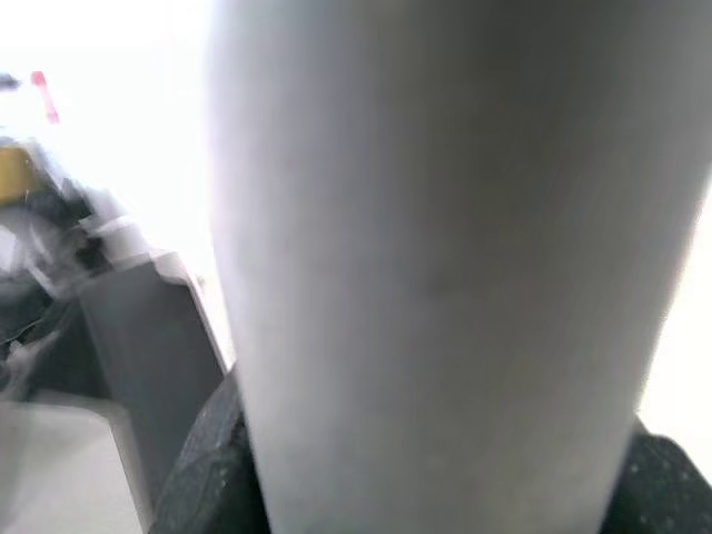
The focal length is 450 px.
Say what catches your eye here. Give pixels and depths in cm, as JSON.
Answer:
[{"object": "leg", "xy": [444, 267], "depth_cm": 4.3}]

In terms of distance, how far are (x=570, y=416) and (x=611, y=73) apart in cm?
3.8

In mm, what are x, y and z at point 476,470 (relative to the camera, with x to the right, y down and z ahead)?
(15, 26, 56)

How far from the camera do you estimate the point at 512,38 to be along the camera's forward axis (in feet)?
0.114

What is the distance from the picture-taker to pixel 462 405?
50mm

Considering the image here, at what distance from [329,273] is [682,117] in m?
0.035

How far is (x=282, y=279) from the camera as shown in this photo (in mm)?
47

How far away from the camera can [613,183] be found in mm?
40

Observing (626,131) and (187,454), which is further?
(187,454)

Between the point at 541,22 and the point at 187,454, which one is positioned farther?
the point at 187,454

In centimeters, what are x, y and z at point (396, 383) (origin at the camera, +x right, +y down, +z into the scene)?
(0.5, 1.4, 4.9)

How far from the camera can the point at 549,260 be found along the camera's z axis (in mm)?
43

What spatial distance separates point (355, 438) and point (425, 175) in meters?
0.033

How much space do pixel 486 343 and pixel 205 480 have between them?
0.132 ft

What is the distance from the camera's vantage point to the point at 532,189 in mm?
40

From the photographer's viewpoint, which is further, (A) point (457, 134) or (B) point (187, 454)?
(B) point (187, 454)

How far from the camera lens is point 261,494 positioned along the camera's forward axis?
62 mm

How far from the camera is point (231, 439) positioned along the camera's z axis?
0.061m
